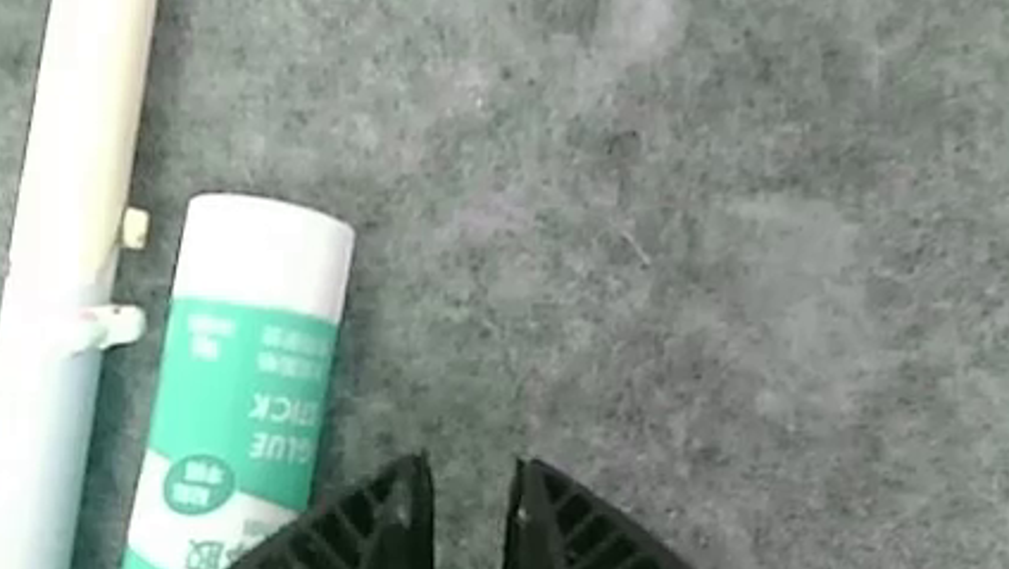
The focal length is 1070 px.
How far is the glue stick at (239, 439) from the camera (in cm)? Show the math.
Actual size ≈ 1.9 cm
Edge pixels: (150, 422), (317, 454)
Size in pixels = √((317 - 150)² + (454 - 422)²) = 170 px
Distance from the camera = focal length · actual size / size in pixels = 1070 · 1.9 / 170 = 12.0 cm
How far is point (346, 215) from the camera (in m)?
0.141
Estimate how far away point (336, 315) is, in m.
0.130
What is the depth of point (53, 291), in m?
0.128
